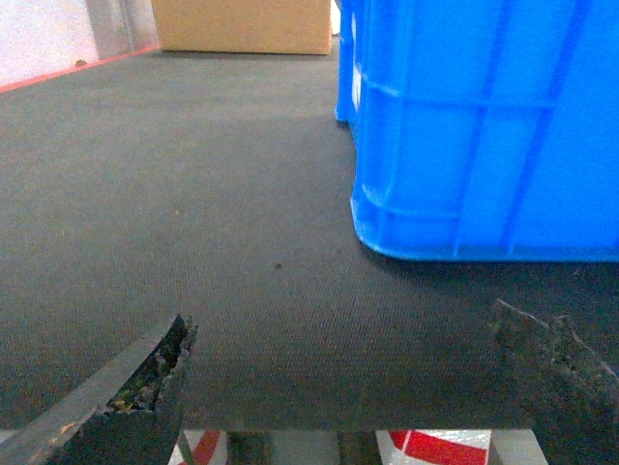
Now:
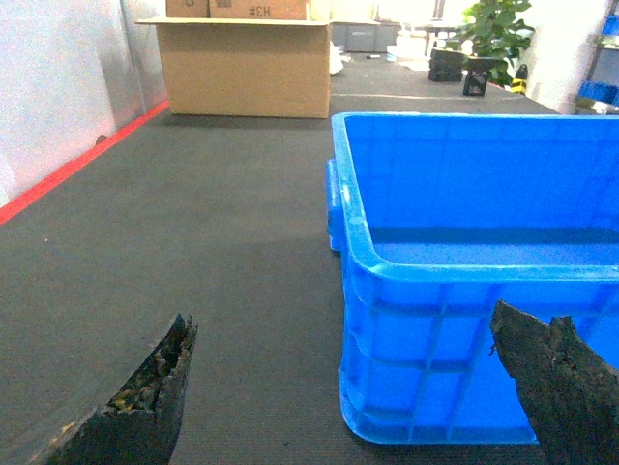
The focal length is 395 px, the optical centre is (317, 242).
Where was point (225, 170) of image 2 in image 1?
[220, 81]
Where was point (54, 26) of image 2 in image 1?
out of view
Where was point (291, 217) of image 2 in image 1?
[290, 106]
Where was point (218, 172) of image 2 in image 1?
[212, 82]
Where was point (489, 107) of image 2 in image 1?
hidden
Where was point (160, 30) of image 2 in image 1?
out of view
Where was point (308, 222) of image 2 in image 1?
[307, 108]
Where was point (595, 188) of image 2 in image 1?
out of view
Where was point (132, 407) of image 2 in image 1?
on the gripper
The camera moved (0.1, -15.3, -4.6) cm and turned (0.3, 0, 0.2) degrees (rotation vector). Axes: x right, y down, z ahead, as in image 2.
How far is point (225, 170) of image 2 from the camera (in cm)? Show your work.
Match in image 1: (220, 81)
Lens distortion: small
Corrected for the turn = (220, 81) rotated by (-0.3, 0, -0.2) degrees = (220, 84)
Shift in y = 84 - 170 = -86 px
Pixels from centre = 84 - 242 = -158 px
Depth = (focal length × move down - pixels from centre × move ahead) / shift = (395 × (-15.3) - (-158) × (-4.6)) / (-86) = (-6043.5 - 726.8) / (-86) = -6770.3 / (-86) = 78.7 cm
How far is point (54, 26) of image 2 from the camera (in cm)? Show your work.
Match in image 1: out of view, so can't triangulate
Depth ≈ 77.2 cm
